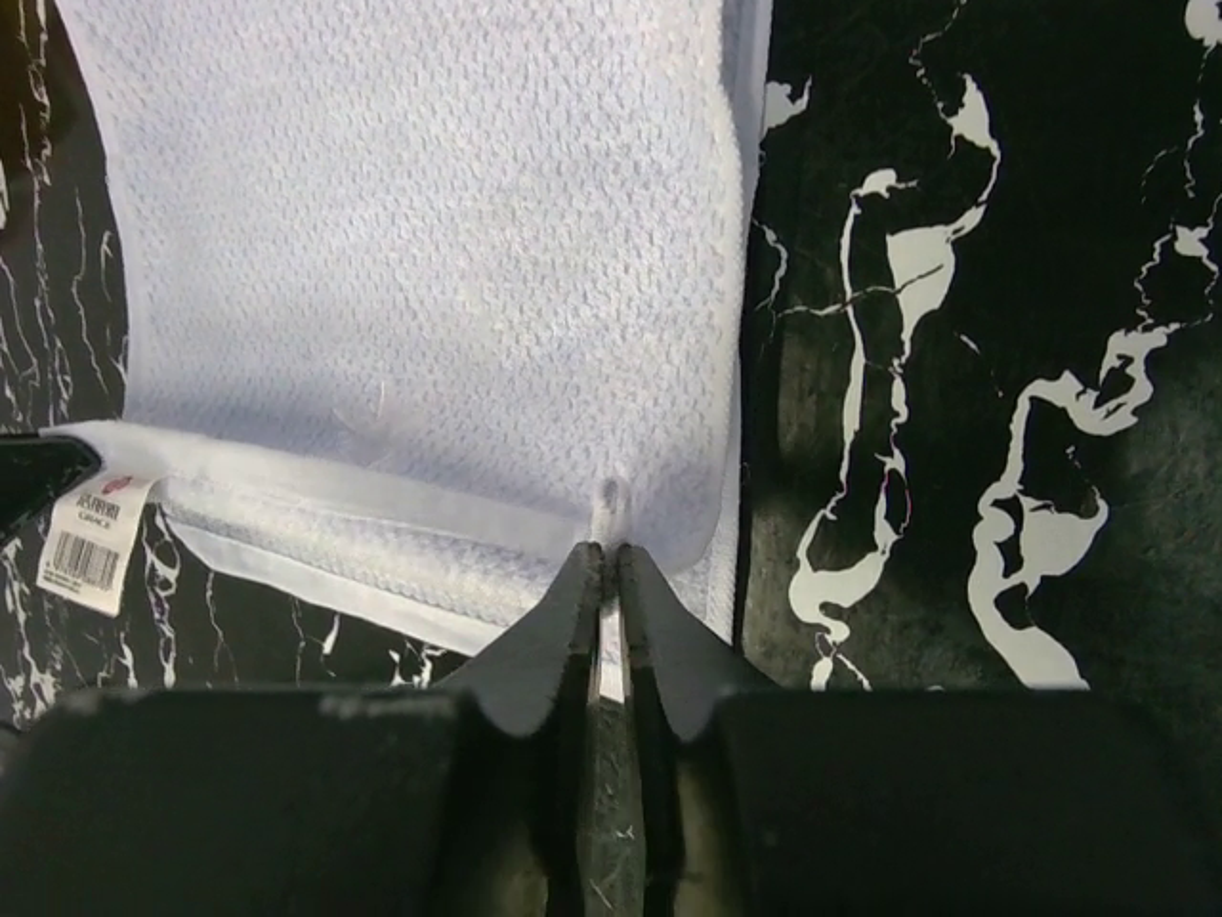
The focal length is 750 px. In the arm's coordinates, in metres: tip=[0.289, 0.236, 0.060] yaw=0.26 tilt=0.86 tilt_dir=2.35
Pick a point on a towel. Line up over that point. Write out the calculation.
Towel: at (430, 234)
Going straight down, the gripper lands at: (664, 538)
Offset right in the picture ≈ -0.077 m
Offset up in the picture ≈ 0.074 m
Picture right, in the arm's axes = (cos(yaw), sin(yaw)) = (cos(0.26), sin(0.26)) = (0.966, 0.257)
Picture up, in the arm's axes = (-sin(yaw), cos(yaw)) = (-0.257, 0.966)
Move = offset right * picture right + offset up * picture up = -0.077 * (0.966, 0.257) + 0.074 * (-0.257, 0.966) = (-0.093, 0.052) m
Target = tip + move = (0.289, 0.236) + (-0.093, 0.052) = (0.196, 0.288) m
Distance to move = sqrt((-0.093)^2 + 0.052^2) = 0.107 m
Lined up already (within 0.02 m)? 0.107 >= 0.02, so no
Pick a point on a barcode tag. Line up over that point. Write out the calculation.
Barcode tag: at (96, 516)
Going straight down, the gripper lands at: (664, 538)
Offset right in the picture ≈ -0.296 m
Offset up in the picture ≈ -0.029 m (measured parallel to the ground, though from here the point appears above the landing spot)
Picture right, in the arm's axes = (cos(yaw), sin(yaw)) = (cos(0.26), sin(0.26)) = (0.966, 0.257)
Picture up, in the arm's axes = (-sin(yaw), cos(yaw)) = (-0.257, 0.966)
Move = offset right * picture right + offset up * picture up = -0.296 * (0.966, 0.257) + (-0.029) * (-0.257, 0.966) = (-0.278, -0.104) m
Target = tip + move = (0.289, 0.236) + (-0.278, -0.104) = (0.011, 0.132) m
Distance to move = sqrt((-0.278)^2 + (-0.104)^2) = 0.297 m
Lined up already (within 0.02 m)? 0.297 >= 0.02, so no
